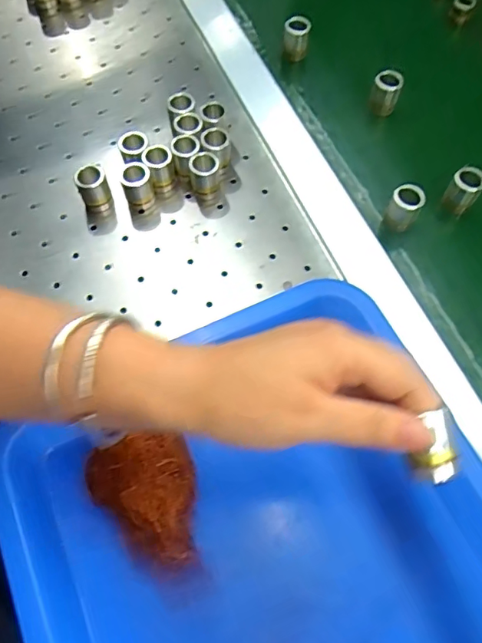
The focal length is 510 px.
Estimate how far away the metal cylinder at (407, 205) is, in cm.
40.1
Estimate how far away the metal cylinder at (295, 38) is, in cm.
47.9
